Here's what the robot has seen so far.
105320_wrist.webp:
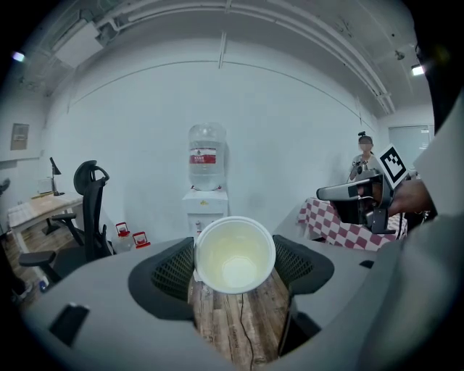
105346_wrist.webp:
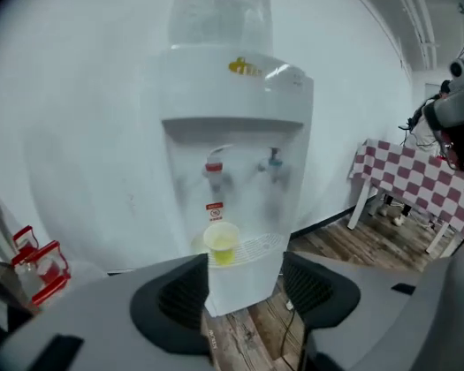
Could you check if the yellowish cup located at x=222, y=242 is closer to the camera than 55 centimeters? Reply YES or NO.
YES.
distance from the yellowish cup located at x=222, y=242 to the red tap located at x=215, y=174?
Approximately 16.7 centimeters.
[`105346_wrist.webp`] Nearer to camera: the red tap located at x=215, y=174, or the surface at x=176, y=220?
The red tap located at x=215, y=174.
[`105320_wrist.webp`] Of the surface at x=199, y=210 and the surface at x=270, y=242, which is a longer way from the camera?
The surface at x=199, y=210.
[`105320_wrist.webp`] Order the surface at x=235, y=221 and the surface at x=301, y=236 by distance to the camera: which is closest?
The surface at x=235, y=221.
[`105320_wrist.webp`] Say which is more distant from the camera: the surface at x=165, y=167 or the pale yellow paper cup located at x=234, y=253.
The surface at x=165, y=167.
